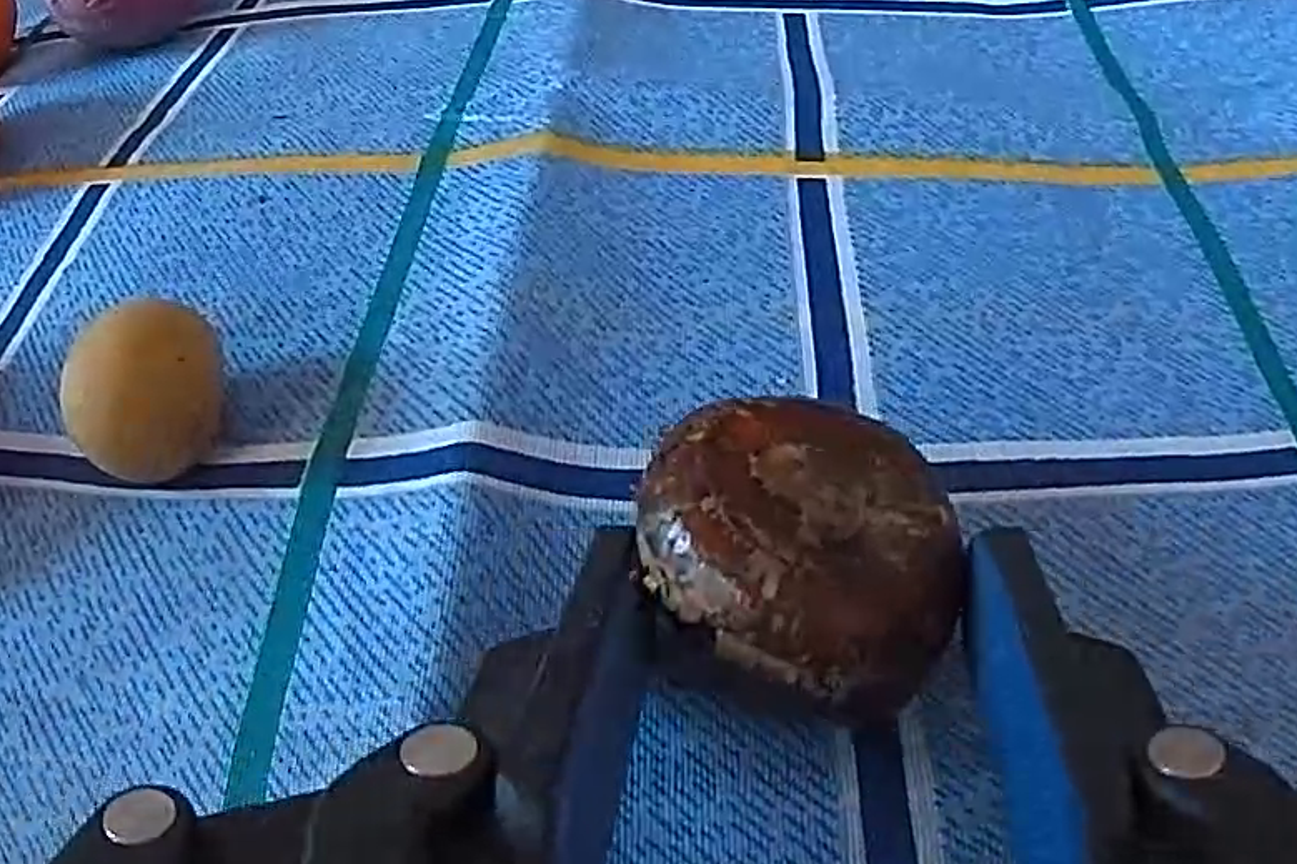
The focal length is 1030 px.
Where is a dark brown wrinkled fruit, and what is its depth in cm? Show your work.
Pixel: (793, 531)
Edges: (636, 497), (963, 602)
Span in the image = √((963 − 636)² + (602 − 497)²) = 343 px
Physical span ≈ 3.9 cm
Depth = focal length × physical span ÷ span in the image = 1030 × 3.9 ÷ 343 = 11.7 cm
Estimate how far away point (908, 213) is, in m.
0.194
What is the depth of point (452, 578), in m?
0.122
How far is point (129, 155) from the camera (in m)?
0.191
